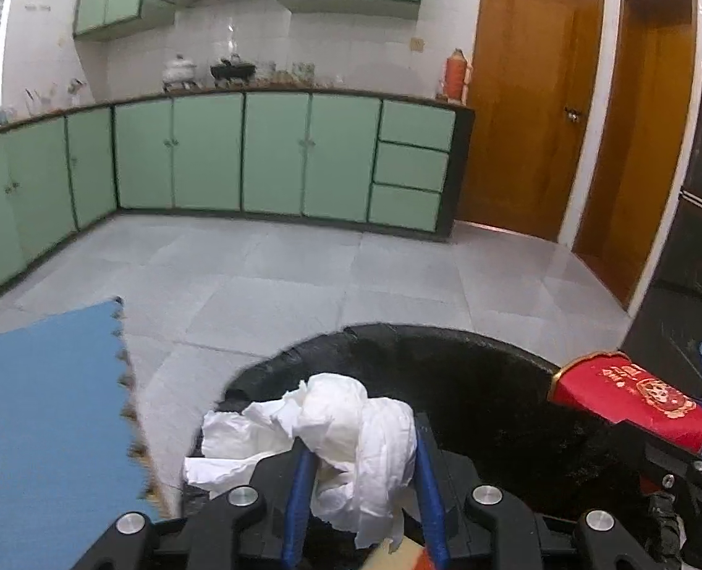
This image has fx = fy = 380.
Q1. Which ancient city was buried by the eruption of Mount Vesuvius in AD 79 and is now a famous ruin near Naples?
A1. That city was Pompeii.

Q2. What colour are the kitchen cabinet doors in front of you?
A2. Light green

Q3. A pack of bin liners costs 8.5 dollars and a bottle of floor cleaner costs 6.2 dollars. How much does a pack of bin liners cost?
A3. A pack of bin liners costs 8.5 dollars.

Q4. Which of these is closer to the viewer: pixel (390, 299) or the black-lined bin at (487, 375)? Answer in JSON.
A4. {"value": "black-lined bin at (487, 375)"}

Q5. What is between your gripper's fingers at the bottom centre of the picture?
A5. Crumpled white tissue paper

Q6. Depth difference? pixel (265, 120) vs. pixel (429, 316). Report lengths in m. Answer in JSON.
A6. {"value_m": 0.4}

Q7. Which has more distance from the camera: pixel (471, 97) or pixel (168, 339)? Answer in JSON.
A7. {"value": "pixel (471, 97)"}

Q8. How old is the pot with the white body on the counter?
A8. I can't tell how old the pot is from a photo.

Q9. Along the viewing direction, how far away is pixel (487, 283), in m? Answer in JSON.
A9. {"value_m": 1.7}

